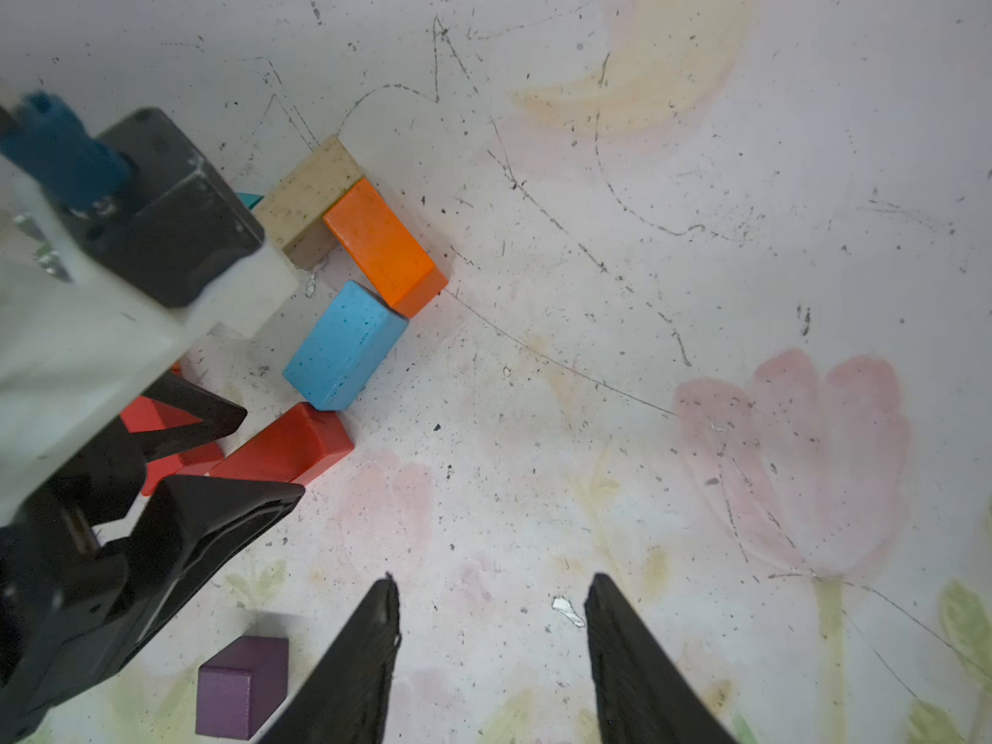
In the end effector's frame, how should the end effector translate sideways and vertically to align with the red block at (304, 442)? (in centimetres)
The sideways and vertical offset from the gripper's axis to the red block at (304, 442) is 9.1 centimetres to the left and 3.5 centimetres down.
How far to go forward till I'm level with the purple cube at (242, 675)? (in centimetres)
About 5.4 centimetres.
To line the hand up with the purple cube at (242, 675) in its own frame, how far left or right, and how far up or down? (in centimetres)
Go 11.8 centimetres to the left and 12.5 centimetres down.
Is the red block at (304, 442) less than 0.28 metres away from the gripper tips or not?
Yes
